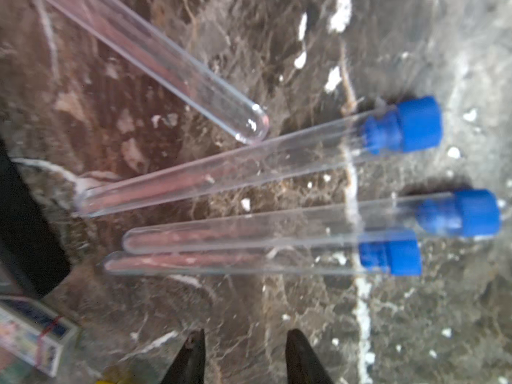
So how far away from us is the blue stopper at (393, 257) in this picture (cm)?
~9.9 centimeters
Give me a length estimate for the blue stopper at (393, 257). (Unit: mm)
~23 millimeters
